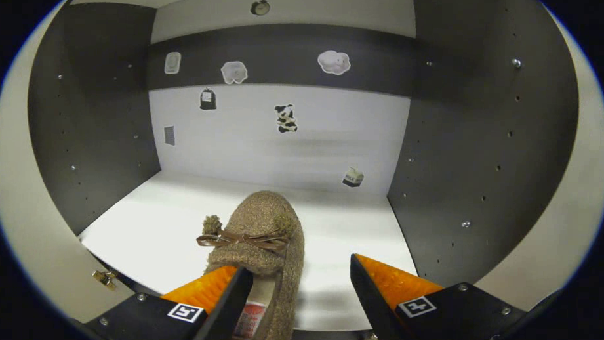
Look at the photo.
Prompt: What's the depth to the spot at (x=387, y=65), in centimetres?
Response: 29

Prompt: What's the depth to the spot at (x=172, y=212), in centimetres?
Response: 32

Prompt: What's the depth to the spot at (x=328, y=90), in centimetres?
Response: 32

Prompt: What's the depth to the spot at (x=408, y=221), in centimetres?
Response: 30

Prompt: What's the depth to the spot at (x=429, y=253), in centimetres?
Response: 21

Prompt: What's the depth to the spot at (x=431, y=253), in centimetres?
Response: 21

